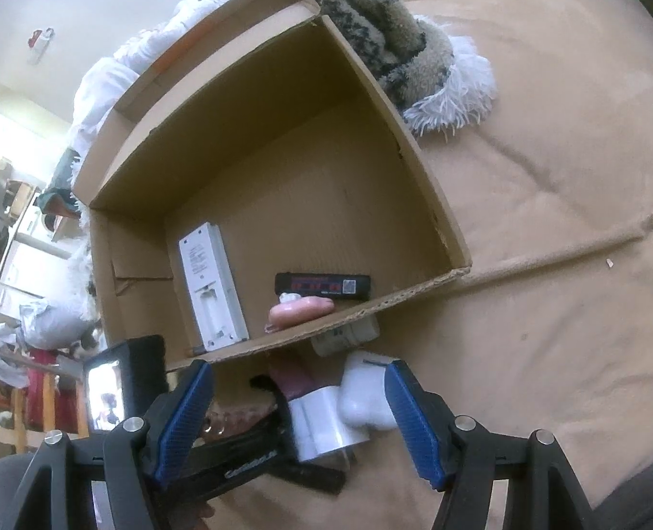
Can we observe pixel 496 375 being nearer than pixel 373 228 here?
Yes

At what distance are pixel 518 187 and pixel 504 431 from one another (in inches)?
6.91

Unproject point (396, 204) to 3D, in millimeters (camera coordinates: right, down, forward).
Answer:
(54, -47, 223)

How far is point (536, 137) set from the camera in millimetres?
193

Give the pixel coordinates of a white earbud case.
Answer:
[364,398]

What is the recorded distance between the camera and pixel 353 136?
23.9cm

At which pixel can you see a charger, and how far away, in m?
(318, 422), 0.169 m

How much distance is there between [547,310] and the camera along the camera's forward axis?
0.153 m

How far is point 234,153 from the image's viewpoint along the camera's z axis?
265 millimetres

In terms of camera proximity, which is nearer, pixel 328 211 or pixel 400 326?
pixel 400 326

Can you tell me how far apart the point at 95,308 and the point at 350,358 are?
0.427 metres

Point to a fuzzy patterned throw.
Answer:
(400, 47)

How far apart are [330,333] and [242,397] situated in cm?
10.7

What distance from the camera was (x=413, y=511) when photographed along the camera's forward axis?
140 millimetres

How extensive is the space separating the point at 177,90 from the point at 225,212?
0.477 feet

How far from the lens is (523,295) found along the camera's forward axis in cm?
16.5

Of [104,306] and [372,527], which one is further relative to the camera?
[104,306]

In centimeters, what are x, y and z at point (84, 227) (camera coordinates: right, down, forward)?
(-41.3, -7.6, 38.3)

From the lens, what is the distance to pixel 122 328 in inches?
8.90

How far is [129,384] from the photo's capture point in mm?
111
